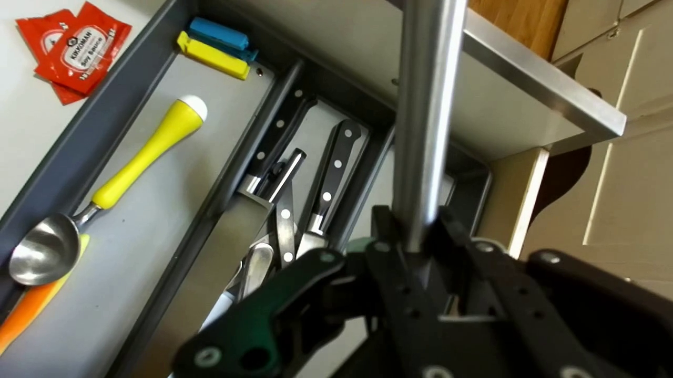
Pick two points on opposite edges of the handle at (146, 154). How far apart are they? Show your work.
True size ≈ 11.4 cm
Opposite edges: (96, 204), (201, 100)
Size in pixels = √((201 − 96)² + (204 − 100)²) = 148 px
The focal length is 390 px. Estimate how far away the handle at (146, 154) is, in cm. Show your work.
Depth = focal length × true size / size in pixels = 390 × 11.4 / 148 = 30.0 cm
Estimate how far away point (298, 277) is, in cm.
10.9
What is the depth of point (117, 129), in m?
0.323
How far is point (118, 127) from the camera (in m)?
0.323
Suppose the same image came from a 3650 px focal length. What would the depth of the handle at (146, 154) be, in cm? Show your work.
Depth = focal length × true size / size in pixels = 3650 × 11.4 / 148 = 281.1 cm
